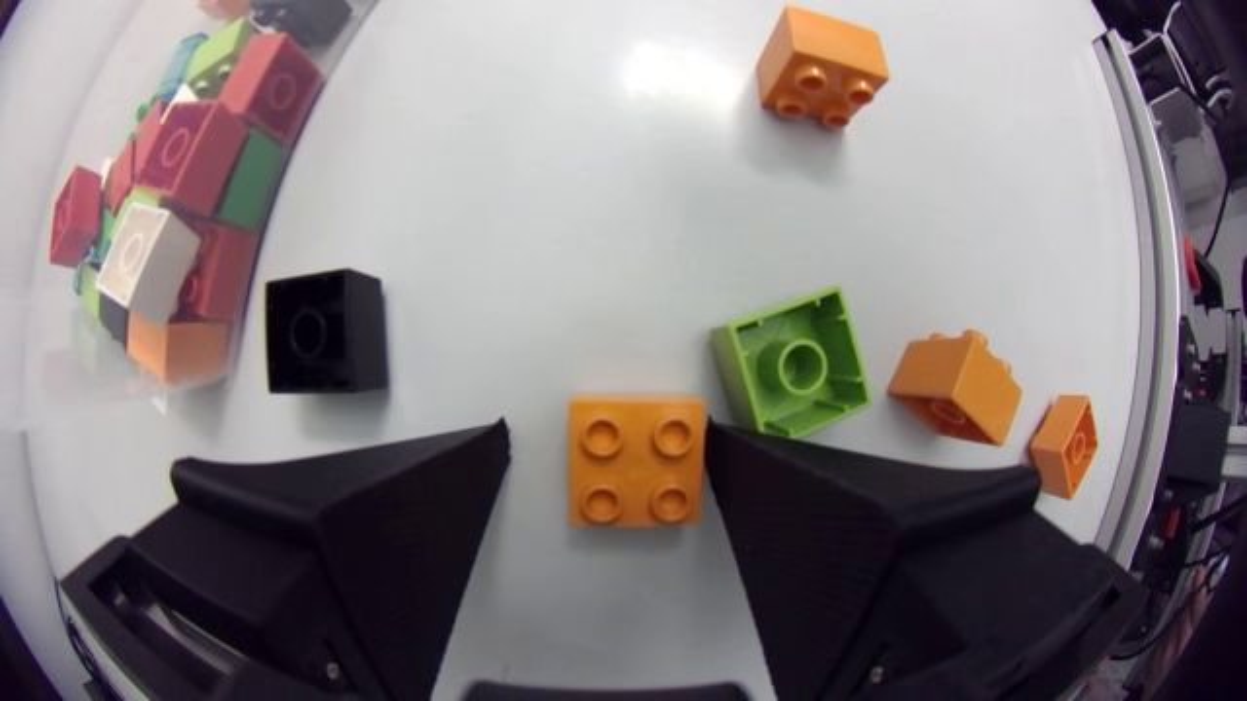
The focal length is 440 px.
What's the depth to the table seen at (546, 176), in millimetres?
Estimated at 122 millimetres.
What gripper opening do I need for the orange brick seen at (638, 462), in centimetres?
Close to 3.1 centimetres.
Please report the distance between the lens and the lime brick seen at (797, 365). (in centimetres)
Maybe 10.5 centimetres.
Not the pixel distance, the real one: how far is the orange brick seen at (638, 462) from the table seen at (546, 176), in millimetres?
About 82 millimetres apart.
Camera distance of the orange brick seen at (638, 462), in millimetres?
Depth: 97 millimetres.
